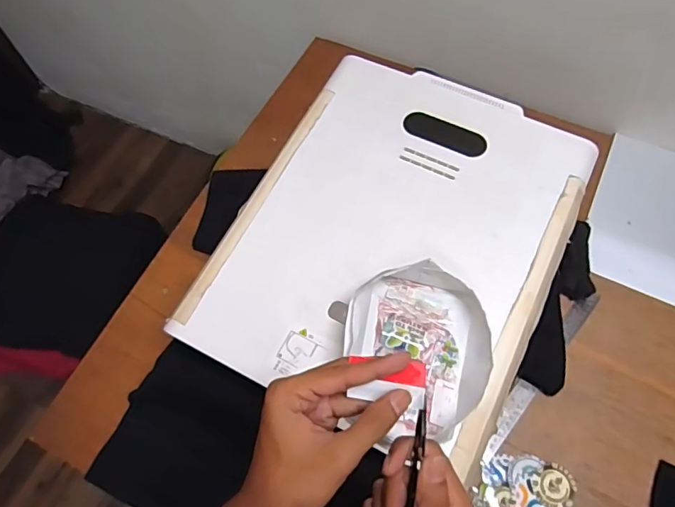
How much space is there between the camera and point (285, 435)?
328mm

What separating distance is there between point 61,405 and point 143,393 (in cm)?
13.8

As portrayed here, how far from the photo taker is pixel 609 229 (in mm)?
835

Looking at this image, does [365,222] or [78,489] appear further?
[78,489]

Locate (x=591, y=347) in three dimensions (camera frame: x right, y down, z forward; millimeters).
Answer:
(385, 143, 747)

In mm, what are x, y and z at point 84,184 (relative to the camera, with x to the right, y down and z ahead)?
(-965, -265, 1859)

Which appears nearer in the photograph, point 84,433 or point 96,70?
point 84,433

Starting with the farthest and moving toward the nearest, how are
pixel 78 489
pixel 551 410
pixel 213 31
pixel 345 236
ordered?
pixel 213 31, pixel 78 489, pixel 551 410, pixel 345 236

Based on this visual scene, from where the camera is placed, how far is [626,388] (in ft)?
2.352

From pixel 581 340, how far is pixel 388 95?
47.4 cm

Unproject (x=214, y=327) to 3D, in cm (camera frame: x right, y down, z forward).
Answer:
(-15.3, 9.2, 60.7)

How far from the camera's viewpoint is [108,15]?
1799 mm

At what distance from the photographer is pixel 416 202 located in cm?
66.5

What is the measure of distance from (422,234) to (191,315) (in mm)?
316

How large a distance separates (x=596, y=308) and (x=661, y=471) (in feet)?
0.774

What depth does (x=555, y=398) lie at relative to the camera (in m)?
0.713

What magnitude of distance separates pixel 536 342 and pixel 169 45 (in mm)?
1686

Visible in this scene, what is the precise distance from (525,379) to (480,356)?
217 mm

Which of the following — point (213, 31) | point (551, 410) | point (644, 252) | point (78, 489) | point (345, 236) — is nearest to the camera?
point (345, 236)

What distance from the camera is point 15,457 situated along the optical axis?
4.684 ft

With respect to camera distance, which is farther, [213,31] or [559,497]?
[213,31]

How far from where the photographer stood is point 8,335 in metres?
1.206

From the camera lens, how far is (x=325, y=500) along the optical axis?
323mm
